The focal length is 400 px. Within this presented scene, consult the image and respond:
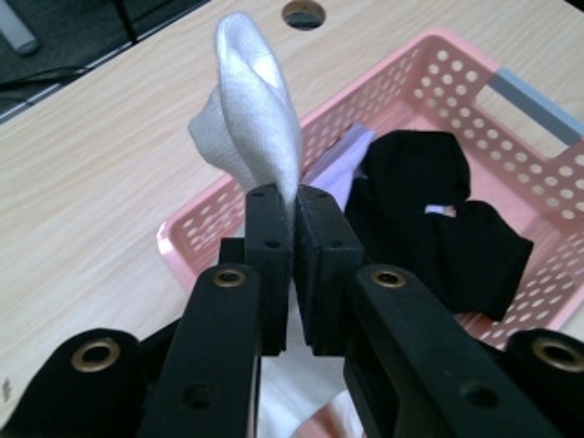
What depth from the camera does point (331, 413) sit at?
0.844ft

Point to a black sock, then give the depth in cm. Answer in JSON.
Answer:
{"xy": [427, 219], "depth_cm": 34.0}

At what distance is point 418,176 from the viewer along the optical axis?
36.3cm

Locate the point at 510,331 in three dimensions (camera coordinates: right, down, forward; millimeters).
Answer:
(149, 77, 283)

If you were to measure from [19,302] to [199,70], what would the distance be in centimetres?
27.7

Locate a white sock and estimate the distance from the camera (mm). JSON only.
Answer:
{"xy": [256, 119], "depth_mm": 113}

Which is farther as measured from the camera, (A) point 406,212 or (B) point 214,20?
(B) point 214,20

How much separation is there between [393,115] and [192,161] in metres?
0.203

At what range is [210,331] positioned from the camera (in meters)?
0.061

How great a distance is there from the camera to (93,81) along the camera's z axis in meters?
0.392

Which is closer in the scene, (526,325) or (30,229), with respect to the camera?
(526,325)

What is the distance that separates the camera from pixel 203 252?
32.1 cm

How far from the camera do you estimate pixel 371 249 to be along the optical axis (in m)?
0.332

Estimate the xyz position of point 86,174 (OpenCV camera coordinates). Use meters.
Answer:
(-0.190, -0.041, 0.352)

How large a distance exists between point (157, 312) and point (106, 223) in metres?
0.093

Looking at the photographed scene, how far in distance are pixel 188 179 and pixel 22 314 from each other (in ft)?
0.579

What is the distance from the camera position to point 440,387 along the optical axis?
0.052 m

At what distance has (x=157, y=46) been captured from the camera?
0.416 m

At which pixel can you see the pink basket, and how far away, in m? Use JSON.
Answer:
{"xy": [513, 101], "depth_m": 0.331}

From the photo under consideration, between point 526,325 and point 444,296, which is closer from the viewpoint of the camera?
point 526,325
